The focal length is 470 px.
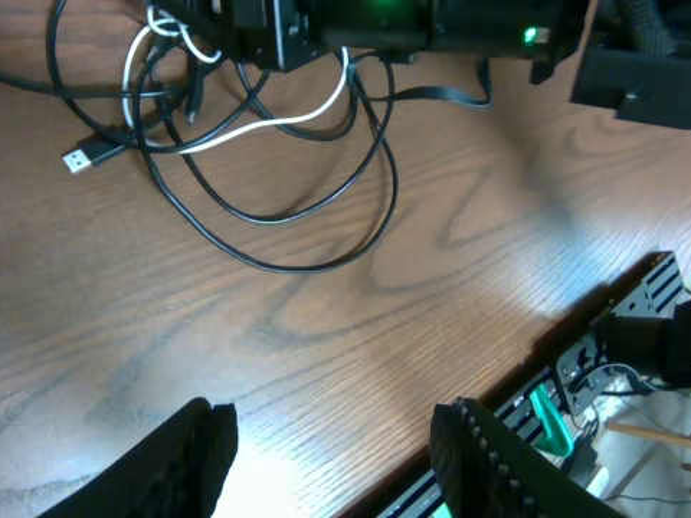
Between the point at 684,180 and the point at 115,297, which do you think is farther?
the point at 684,180

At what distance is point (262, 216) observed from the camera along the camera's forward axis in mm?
352

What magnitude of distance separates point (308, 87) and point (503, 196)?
23.7 cm

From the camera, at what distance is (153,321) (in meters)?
0.307

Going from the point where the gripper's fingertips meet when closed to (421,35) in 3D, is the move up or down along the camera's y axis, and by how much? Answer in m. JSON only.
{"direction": "up", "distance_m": 0.127}

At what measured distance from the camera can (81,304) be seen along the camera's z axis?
286 mm

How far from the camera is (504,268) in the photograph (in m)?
0.486

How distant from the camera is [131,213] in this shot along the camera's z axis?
12.00 inches

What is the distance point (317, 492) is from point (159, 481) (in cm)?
32.8

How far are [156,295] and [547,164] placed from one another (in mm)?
443

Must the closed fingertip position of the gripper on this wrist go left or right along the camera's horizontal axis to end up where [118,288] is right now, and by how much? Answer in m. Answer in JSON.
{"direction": "left", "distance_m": 0.143}

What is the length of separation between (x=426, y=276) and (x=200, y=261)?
20.6cm

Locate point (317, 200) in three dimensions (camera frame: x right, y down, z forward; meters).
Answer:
(-0.023, -0.047, 0.377)

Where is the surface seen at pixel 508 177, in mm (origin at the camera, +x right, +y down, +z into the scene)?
(173, -86, 500)

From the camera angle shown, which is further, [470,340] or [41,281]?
[470,340]

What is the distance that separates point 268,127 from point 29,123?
15.7cm

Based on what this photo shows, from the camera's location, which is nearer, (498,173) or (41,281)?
(41,281)

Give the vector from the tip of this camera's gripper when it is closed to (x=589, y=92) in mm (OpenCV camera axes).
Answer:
(93, -95, 78)

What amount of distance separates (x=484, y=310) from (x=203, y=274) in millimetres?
279

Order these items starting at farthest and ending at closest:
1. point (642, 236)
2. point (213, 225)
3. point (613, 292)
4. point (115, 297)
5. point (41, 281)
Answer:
point (642, 236), point (613, 292), point (213, 225), point (115, 297), point (41, 281)

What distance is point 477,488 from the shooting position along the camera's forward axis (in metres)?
0.083

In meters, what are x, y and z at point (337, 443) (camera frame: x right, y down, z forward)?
(-0.007, 0.147, 0.372)

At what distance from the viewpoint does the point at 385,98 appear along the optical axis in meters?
0.421

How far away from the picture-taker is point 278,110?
36.5 centimetres

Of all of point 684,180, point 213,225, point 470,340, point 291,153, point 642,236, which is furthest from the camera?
point 684,180

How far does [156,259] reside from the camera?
0.311 meters

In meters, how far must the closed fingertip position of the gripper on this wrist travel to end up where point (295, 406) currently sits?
0.274
